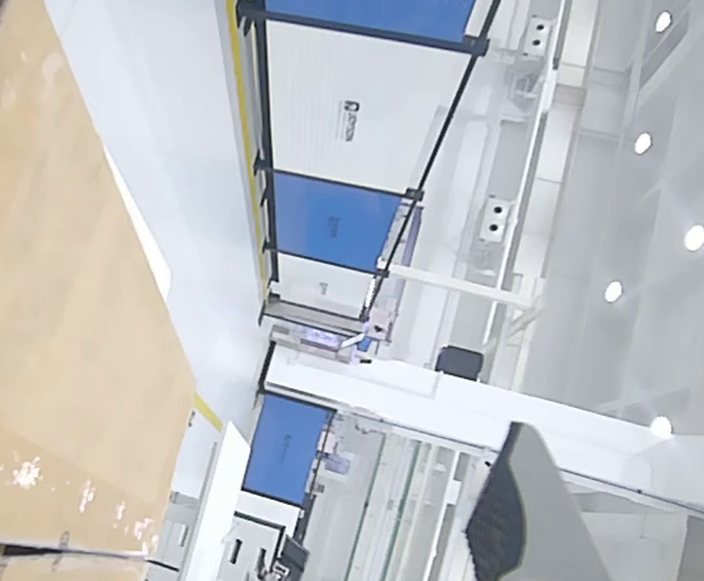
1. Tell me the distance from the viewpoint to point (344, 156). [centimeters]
About 413.6 centimeters.
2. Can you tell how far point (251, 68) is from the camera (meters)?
Around 3.507 meters.
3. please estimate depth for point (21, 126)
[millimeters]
131 millimeters or so.
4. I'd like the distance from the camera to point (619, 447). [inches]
Close to 202.7 inches.
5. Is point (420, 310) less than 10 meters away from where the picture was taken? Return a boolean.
true
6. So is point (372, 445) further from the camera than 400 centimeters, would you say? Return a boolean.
true
